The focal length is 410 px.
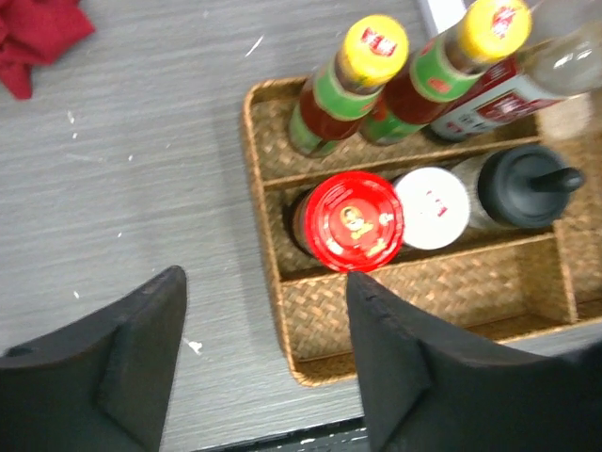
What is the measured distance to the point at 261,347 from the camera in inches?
15.32

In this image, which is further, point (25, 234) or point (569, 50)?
point (25, 234)

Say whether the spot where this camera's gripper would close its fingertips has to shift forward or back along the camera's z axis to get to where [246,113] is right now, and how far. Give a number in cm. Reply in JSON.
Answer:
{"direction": "forward", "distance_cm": 17.6}

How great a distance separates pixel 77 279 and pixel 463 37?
0.362 m

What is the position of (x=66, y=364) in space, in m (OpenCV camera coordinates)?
(-0.037, 0.022, 0.061)

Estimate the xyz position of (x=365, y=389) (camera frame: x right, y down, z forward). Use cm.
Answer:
(1.9, 4.8, 12.2)

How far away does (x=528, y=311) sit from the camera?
0.421 meters

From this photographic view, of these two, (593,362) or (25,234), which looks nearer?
(593,362)

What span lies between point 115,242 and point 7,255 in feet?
0.327

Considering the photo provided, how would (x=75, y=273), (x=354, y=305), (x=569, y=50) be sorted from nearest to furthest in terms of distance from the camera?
(x=354, y=305)
(x=569, y=50)
(x=75, y=273)

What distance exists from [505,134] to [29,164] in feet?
1.469

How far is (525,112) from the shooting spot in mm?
292

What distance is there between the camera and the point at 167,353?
12.0cm

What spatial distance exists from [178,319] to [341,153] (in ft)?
0.961

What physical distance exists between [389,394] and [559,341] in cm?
41.8

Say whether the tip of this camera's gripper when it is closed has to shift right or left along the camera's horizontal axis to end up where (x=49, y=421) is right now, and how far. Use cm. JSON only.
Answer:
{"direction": "left", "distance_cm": 2.4}

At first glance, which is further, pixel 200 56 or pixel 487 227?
pixel 200 56

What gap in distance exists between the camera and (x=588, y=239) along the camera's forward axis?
431mm

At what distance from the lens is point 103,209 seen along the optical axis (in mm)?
369

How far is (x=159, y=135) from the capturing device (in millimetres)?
376

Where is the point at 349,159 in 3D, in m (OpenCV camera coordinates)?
(0.046, -0.064, 0.399)

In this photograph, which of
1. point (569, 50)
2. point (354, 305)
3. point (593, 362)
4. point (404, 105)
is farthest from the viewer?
point (404, 105)

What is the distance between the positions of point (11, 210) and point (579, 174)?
0.454 m

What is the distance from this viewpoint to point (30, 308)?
1.181ft

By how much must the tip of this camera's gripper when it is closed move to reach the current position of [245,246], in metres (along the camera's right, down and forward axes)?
(-0.041, 0.001, 0.238)

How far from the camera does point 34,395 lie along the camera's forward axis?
0.052 m

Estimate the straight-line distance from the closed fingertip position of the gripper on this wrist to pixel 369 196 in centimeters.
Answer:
13.1
